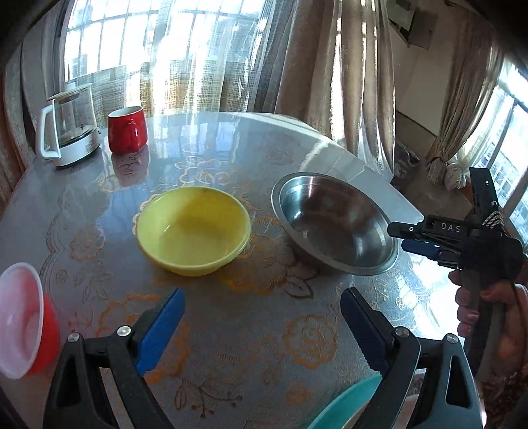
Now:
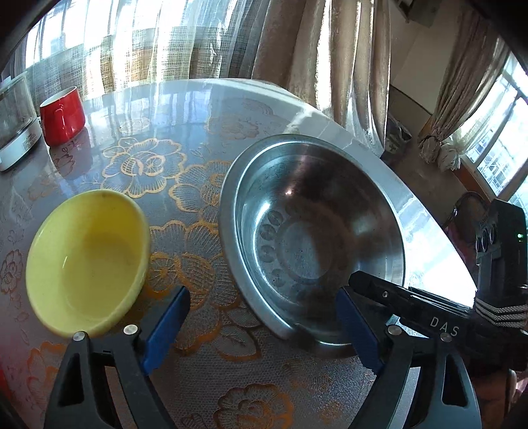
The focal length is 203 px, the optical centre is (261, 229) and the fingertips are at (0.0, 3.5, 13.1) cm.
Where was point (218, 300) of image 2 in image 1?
[283, 261]
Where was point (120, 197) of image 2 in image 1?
[219, 192]
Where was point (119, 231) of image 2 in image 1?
[213, 216]
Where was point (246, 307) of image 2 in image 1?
[301, 266]
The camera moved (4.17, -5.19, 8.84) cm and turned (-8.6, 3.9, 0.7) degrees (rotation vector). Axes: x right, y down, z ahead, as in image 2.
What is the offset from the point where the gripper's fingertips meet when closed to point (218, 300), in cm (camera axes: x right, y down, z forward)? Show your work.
Match in image 1: (283, 261)
Lens distortion: small
With the camera's turn undone = (283, 261) rotated by (8.6, -3.9, -0.7) degrees = (269, 230)
Shift in y = 230 - 300 = -70 px
Pixels from centre = 230 - 229 = 1 px
Depth = (focal length * move down - pixels from centre * move ahead) / shift = (203 * (-5.19) - 1 * 8.84) / (-70) = (-1053.57 - 8.84) / (-70) = -1062.41 / (-70) = 15.2 cm
Right of the camera ~ -3.4 cm
Down from the camera ~ 5.6 cm
Offset = (right, down, depth) - fingertips = (-3.4, 5.6, 15.2) - (0.0, 3.5, 13.1) = (-3.4, 2.1, 2.1) cm
Between the fingers? no
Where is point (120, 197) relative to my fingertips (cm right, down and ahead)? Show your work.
Match in image 1: (219, 192)
Lens distortion: too large to triangulate
Estimated depth ~ 12.6 cm
Right of the camera ~ -10.8 cm
Down from the camera ~ -2.4 cm
Offset = (right, down, depth) - fingertips = (-10.8, -2.4, 12.6) - (0.0, 3.5, 13.1) = (-10.8, -5.9, -0.5) cm
Between the fingers? no
